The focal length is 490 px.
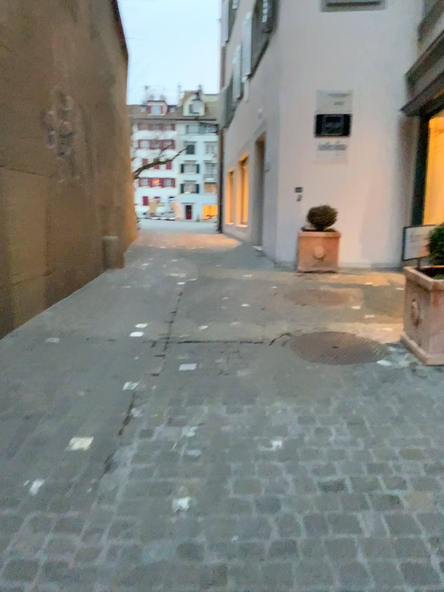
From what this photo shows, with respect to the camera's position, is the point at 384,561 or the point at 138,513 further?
the point at 138,513

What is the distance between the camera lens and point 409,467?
6.64 feet

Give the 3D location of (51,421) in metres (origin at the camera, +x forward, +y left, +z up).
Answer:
(2.40, 0.83, -0.64)

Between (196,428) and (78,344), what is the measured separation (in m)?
1.40

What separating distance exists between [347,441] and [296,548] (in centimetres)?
73

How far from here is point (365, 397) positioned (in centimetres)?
266

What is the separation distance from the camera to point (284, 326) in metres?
3.93

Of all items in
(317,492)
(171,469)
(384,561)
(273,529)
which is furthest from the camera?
(171,469)

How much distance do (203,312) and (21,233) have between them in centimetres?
163

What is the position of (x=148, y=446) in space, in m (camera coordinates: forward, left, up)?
(2.22, 0.33, -0.71)

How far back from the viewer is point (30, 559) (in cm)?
156

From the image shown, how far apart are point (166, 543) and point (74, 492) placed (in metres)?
0.48

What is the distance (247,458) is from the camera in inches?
82.8

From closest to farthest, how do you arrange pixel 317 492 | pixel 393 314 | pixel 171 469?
pixel 317 492 → pixel 171 469 → pixel 393 314

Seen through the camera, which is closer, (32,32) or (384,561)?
(384,561)

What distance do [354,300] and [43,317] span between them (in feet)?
9.35

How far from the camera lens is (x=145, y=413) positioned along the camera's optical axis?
2.52 m

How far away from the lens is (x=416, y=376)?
2.89 m

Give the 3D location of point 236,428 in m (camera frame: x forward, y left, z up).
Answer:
(2.36, -0.07, -0.67)

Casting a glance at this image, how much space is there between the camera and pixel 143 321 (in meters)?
4.07

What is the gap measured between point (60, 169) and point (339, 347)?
3020 mm

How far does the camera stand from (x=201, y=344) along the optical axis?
3518 mm
